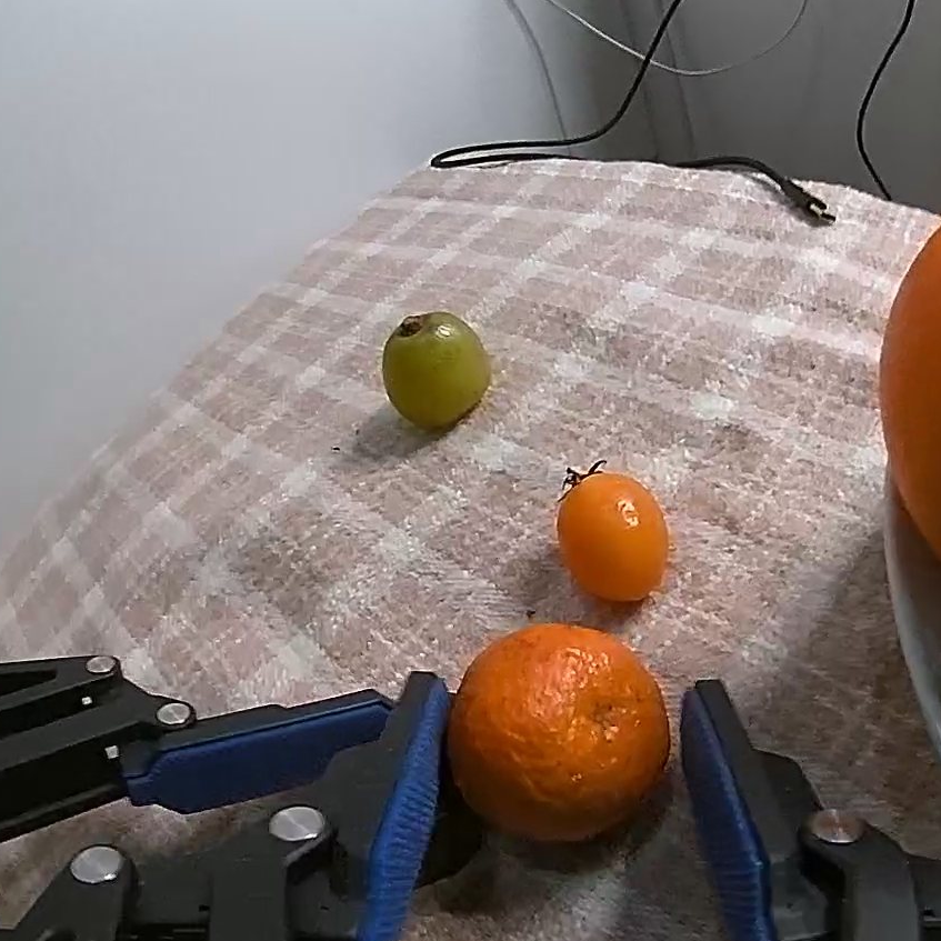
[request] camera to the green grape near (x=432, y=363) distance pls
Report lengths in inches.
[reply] Roughly 7.6 inches.
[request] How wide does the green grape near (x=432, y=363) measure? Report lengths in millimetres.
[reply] It's about 32 millimetres across.
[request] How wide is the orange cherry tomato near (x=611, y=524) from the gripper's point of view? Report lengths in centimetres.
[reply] Close to 2.5 centimetres.
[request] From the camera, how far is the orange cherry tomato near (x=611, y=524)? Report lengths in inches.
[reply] The orange cherry tomato near (x=611, y=524) sits about 5.7 inches away.
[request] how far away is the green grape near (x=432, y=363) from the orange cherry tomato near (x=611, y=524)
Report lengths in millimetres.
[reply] It comes to 82 millimetres.
